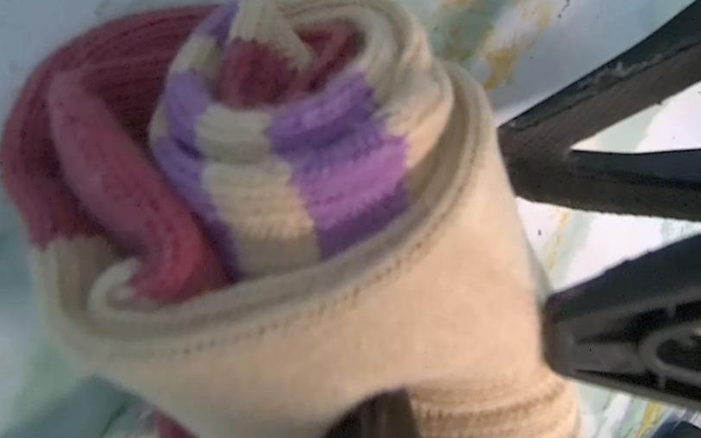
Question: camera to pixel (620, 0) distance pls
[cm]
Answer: 15.5 cm

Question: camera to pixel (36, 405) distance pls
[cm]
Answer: 10.4 cm

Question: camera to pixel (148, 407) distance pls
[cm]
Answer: 11.5 cm

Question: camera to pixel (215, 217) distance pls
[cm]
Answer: 7.0 cm

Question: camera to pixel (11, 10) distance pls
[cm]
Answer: 8.1 cm

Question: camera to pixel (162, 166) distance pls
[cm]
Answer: 7.1 cm

